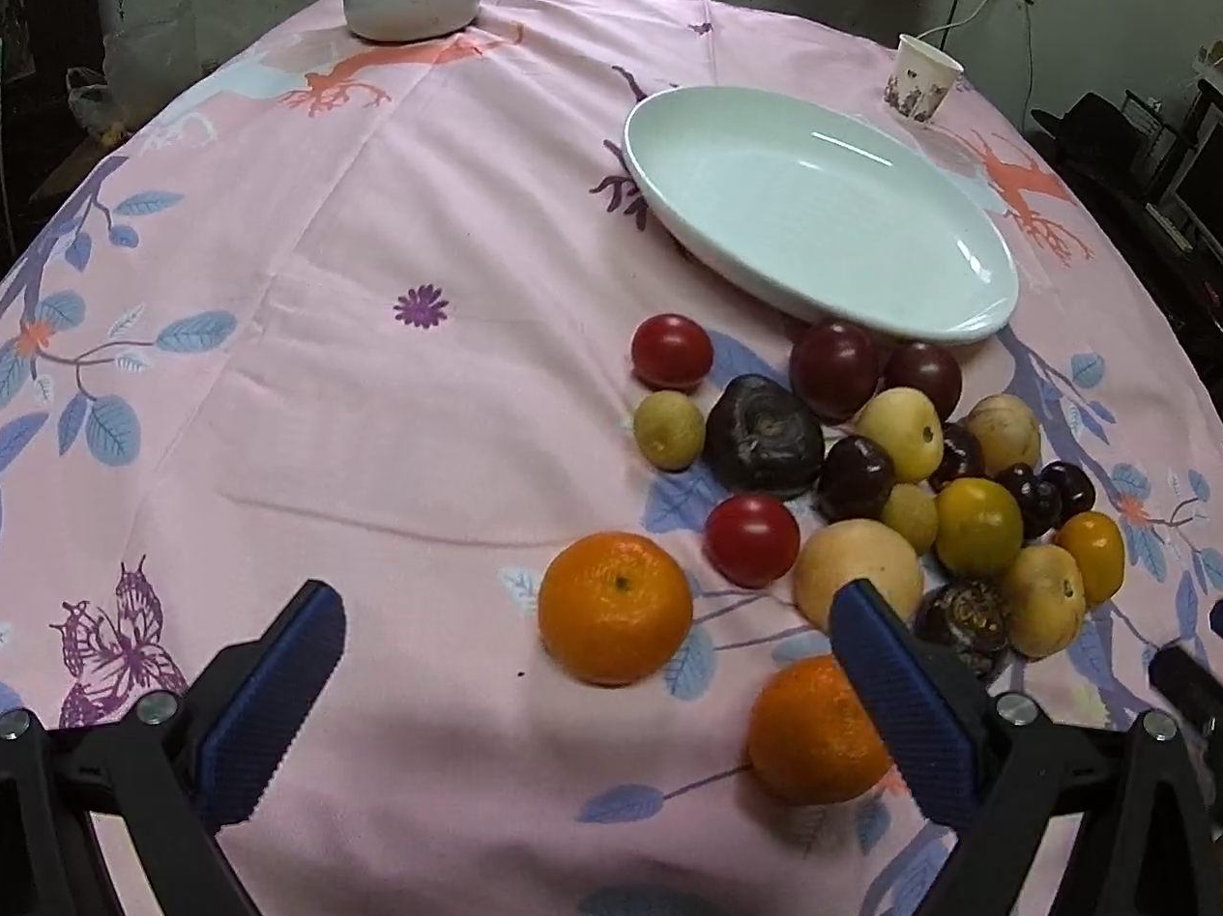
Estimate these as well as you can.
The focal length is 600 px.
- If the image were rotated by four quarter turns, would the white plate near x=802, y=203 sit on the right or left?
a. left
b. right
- b
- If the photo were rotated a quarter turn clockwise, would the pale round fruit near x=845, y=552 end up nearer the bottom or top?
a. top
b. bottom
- b
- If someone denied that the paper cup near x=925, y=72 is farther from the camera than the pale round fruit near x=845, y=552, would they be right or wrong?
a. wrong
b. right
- a
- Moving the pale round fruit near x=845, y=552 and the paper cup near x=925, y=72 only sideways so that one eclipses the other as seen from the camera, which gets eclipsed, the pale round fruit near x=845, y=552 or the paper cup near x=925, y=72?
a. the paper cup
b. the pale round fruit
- a
